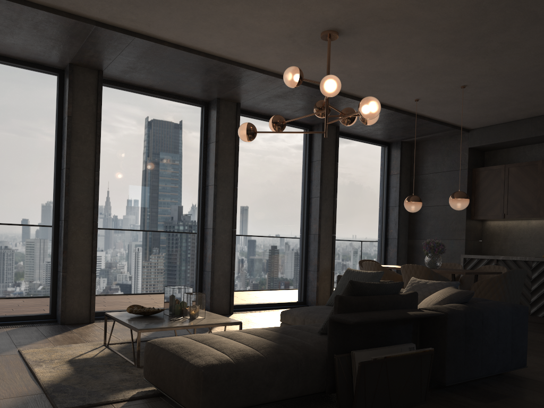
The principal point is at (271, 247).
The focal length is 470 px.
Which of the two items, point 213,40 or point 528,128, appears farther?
point 528,128

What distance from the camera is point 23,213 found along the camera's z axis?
213 inches

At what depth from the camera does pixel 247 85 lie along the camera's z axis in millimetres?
5944

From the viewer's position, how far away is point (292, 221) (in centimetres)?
764

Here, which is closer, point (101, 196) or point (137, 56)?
point (137, 56)

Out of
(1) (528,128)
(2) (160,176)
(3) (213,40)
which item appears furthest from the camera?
(1) (528,128)

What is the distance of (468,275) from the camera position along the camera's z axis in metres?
6.32

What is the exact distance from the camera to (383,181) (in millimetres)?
8844

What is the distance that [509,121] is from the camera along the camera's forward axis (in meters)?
7.33

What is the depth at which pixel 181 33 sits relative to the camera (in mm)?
4634

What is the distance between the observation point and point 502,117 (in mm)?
7114

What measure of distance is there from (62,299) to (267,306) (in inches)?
120

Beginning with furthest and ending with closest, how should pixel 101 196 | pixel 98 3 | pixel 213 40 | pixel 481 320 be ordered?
pixel 101 196 > pixel 213 40 > pixel 98 3 > pixel 481 320

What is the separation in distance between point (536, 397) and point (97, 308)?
4.84 m

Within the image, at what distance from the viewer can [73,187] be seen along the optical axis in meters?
5.46

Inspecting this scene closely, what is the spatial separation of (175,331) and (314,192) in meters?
4.46

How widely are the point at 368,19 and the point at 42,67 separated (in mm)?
3750

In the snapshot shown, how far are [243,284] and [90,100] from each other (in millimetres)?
3268

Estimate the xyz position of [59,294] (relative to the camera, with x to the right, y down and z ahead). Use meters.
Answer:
(-2.47, 0.55, 5.45)

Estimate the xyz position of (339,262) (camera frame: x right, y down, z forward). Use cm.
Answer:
(118, 27, 825)

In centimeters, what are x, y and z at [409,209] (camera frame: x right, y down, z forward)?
(186, -51, 635)

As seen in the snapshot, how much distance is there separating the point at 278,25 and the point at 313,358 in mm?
3142
